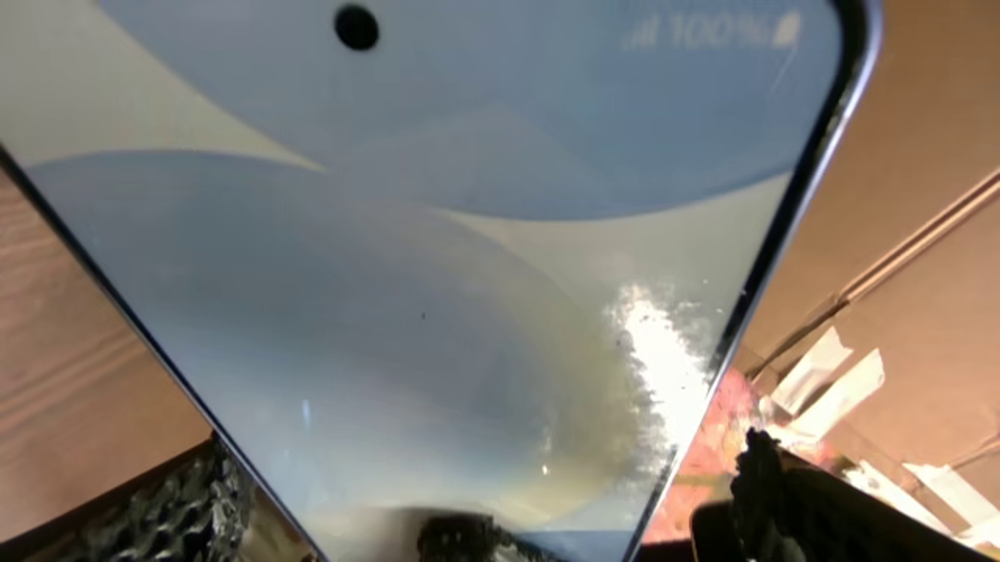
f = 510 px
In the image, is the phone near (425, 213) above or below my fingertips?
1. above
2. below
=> 1. above
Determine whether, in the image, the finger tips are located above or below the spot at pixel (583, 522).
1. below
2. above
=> 2. above
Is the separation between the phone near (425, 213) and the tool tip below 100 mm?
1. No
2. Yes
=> 2. Yes
